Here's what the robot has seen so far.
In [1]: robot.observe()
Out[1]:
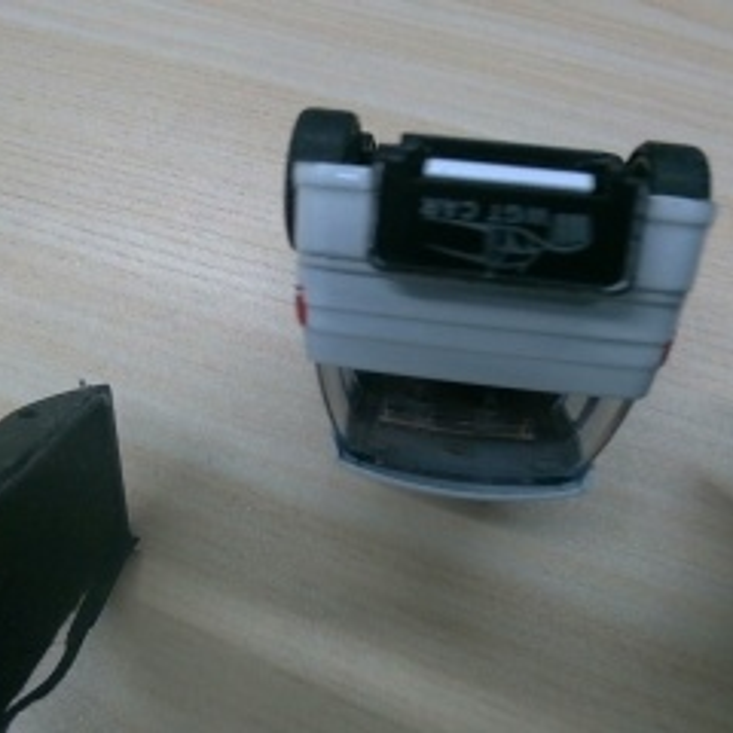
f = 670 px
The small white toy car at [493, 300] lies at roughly 2.3 inches from the camera.
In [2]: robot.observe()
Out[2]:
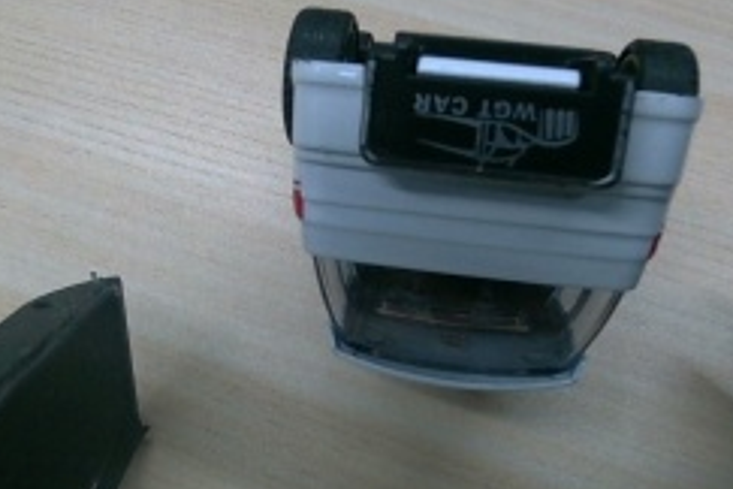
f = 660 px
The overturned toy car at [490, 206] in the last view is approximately 1.3 inches in width.
